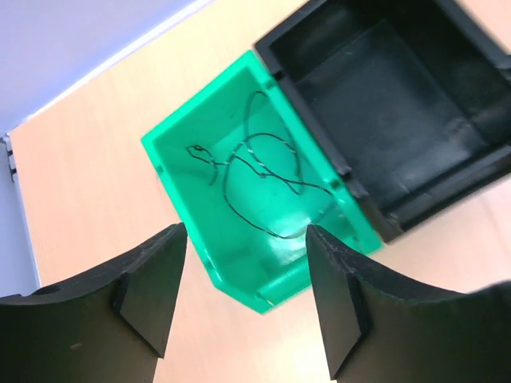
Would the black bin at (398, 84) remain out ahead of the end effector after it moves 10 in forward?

No

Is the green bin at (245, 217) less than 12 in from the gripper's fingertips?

Yes

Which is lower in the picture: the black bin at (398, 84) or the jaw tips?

In the picture, the jaw tips appear lower than the black bin at (398, 84).

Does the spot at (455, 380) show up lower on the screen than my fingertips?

Yes.

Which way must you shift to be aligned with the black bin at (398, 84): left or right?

That's right.

